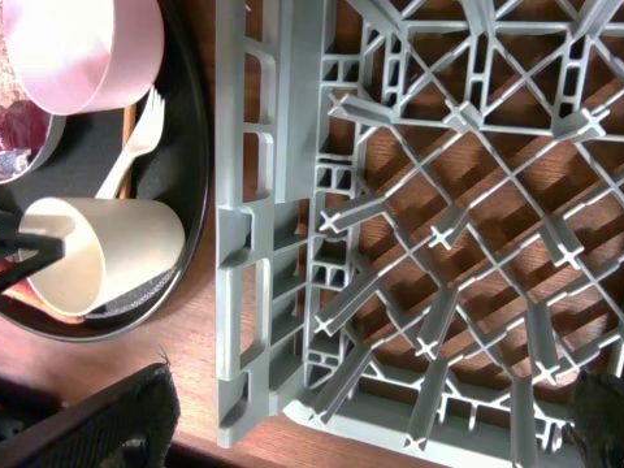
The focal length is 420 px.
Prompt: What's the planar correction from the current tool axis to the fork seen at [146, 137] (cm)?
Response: Left 17.7 cm, up 0.5 cm

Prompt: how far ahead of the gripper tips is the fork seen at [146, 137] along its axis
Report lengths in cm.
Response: 25.1 cm

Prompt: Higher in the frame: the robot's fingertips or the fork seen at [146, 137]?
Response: The fork seen at [146, 137]

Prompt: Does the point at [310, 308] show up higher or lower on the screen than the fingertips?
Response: Higher

